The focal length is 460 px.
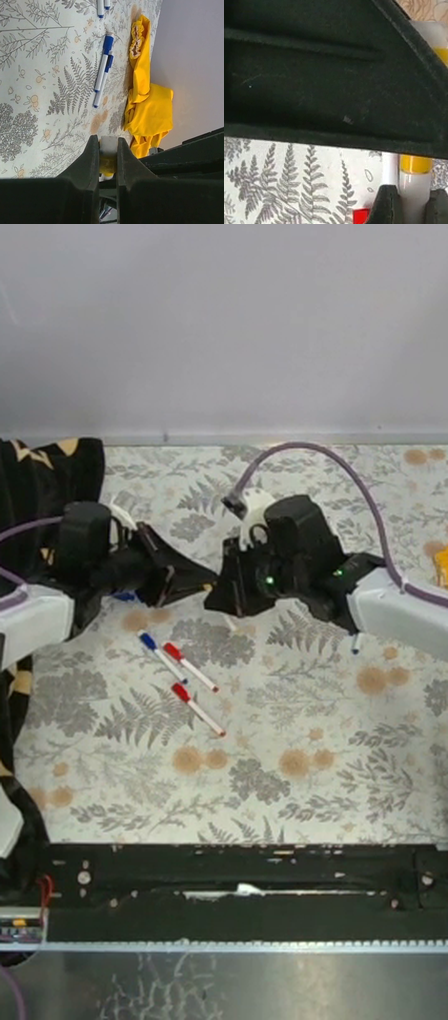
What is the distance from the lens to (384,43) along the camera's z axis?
0.381ft

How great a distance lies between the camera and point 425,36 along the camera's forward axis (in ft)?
0.400

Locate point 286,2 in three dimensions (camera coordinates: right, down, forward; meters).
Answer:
(-0.012, -0.027, 0.119)

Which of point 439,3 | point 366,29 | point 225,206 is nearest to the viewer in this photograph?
point 366,29

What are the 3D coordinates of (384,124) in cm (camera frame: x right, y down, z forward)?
(1.3, 0.3, 11.8)

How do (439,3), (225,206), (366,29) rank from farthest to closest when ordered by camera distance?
(225,206) → (439,3) → (366,29)

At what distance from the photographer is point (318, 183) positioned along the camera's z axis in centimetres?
31.4

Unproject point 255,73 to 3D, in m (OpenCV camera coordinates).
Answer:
(-0.020, -0.010, 0.124)

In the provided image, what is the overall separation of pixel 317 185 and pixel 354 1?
0.701ft

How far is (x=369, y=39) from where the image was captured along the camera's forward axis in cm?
11.7

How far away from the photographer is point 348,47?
0.383ft

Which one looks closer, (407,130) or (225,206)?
(407,130)

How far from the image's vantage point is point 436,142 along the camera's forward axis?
0.381 ft

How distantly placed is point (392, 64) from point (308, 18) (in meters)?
0.024

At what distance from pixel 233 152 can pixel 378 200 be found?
0.831 feet

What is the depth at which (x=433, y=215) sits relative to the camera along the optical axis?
0.111 m

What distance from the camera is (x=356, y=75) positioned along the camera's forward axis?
11.9 cm

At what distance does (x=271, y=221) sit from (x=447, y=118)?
9.68 inches

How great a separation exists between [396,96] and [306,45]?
25mm

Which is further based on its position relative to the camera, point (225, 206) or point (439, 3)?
point (225, 206)

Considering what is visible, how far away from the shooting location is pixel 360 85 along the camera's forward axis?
0.389ft

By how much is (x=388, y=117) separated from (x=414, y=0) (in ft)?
0.595
